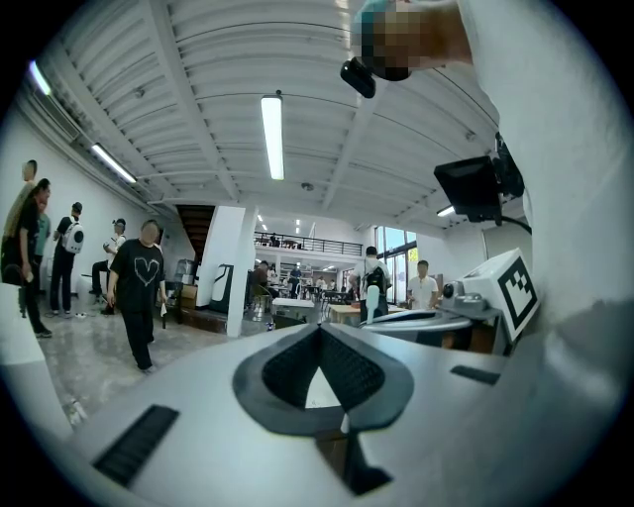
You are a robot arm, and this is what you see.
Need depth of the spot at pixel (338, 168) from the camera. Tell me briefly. The spot at pixel (338, 168) lies at roughly 192.2 cm from the camera.
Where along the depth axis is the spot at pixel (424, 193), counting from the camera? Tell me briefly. The spot at pixel (424, 193) appears at a camera distance of 199.8 cm.
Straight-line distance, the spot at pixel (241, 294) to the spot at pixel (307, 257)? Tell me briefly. Straight-line distance, the spot at pixel (241, 294) to the spot at pixel (307, 257): 192.4 cm.
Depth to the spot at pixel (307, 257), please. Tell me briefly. From the lens, the spot at pixel (307, 257) is about 388.7 cm away.
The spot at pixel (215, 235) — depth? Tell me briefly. The distance from the camera to the spot at pixel (215, 235) is 263.0 cm.
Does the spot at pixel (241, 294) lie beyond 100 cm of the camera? Yes
